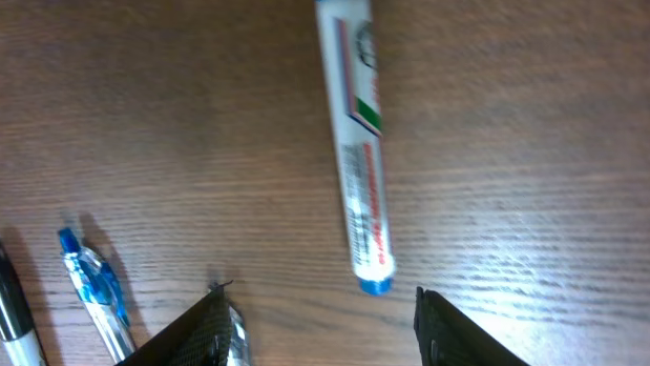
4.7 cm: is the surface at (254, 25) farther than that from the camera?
Yes.

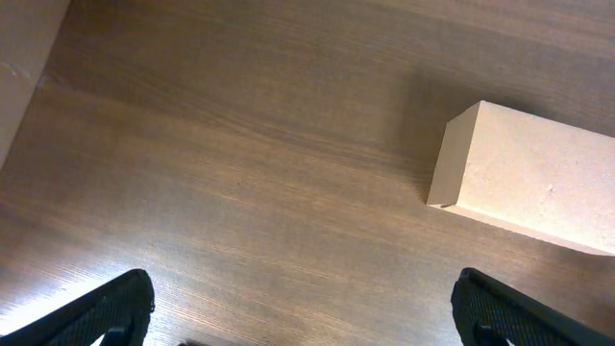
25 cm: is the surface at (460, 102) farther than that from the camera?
Yes.

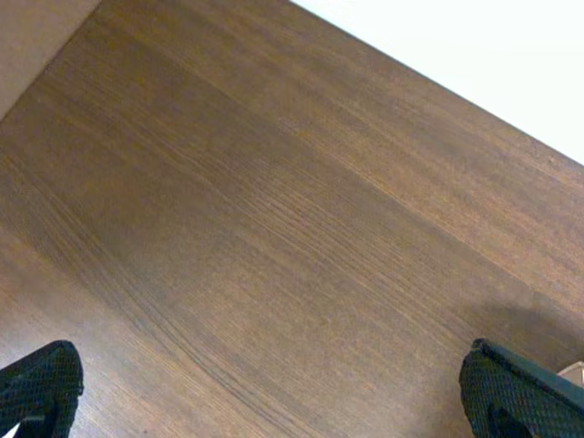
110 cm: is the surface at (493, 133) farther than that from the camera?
No.

